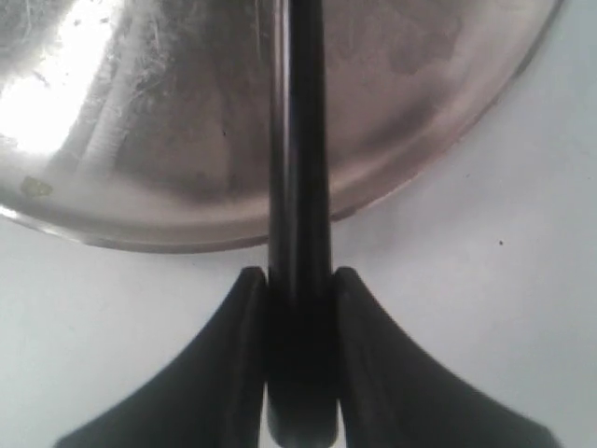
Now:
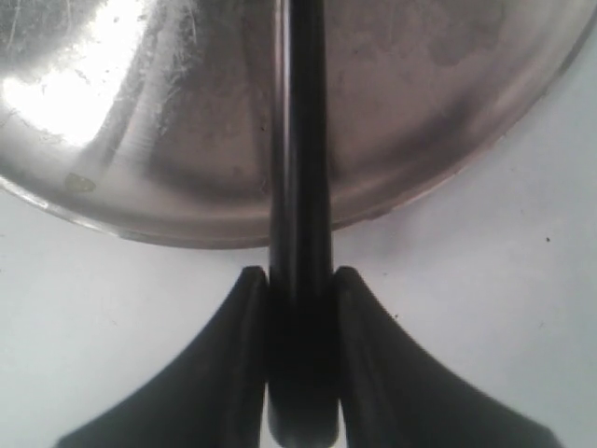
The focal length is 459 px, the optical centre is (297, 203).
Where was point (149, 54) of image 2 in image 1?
[110, 58]
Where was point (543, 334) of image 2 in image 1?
[501, 336]
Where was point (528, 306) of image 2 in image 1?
[487, 309]
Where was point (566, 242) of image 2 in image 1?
[523, 246]
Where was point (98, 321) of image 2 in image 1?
[61, 327]
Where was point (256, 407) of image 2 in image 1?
on the gripper
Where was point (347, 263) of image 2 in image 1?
hidden
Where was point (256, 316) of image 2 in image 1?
on the gripper
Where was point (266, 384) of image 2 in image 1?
on the gripper
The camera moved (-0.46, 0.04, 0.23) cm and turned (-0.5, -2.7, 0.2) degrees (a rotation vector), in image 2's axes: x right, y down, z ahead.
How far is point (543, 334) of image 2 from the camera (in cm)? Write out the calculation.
In image 1: (501, 336)
Lens distortion: small
With the camera's turn undone = (501, 336) rotated by (0.5, 2.7, -0.2) degrees = (527, 334)
Parallax in x = 527 − 543 = -16 px
Pixels from centre = 527 − 297 = 230 px
Depth = (focal length × move right − pixels from centre × move ahead) / parallax = (459 × (-0.46) − 230 × 0.23) / (-16) = (-211.14 − 52.9) / (-16) = -264.04 / (-16) = 16.5 cm
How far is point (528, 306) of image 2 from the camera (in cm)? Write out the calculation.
In image 1: (487, 309)
Lens distortion: small
With the camera's turn undone = (487, 309) rotated by (0.5, 2.7, -0.2) degrees = (513, 306)
Parallax in x = 513 − 528 = -15 px
Pixels from centre = 513 − 297 = 216 px
Depth = (focal length × move right − pixels from centre × move ahead) / parallax = (459 × (-0.46) − 216 × 0.23) / (-15) = (-211.14 − 49.68) / (-15) = -260.82 / (-15) = 17.4 cm
